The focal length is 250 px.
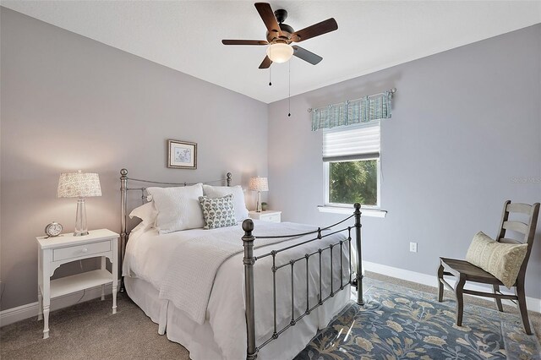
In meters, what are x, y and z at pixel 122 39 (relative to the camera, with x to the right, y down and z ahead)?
(-1.59, -1.51, 2.71)

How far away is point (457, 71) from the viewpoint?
9.35 ft

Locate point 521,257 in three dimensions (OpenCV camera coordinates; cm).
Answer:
(197, 61, 199)

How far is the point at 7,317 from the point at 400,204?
418 centimetres

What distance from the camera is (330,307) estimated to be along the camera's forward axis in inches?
87.5

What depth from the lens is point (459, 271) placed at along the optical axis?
2160mm

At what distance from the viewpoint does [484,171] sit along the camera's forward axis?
2.68 m

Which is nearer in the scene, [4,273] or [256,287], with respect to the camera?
[256,287]

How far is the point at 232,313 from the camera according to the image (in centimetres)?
143

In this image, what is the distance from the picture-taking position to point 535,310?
7.90 feet

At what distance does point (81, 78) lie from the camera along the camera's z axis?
2637 mm

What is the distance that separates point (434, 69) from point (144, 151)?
363 centimetres

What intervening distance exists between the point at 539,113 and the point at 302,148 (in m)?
2.75

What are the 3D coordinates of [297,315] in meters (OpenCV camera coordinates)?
(0.20, 0.99, 1.84)

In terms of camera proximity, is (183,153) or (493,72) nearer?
(493,72)

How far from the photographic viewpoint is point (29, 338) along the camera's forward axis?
2010 mm

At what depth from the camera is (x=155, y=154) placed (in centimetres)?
323

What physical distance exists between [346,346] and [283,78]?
3.29 meters

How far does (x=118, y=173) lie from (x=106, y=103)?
78 centimetres

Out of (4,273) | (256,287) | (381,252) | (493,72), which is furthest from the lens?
(381,252)

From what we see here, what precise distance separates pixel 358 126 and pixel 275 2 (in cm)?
208

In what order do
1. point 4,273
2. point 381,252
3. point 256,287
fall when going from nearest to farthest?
1. point 256,287
2. point 4,273
3. point 381,252
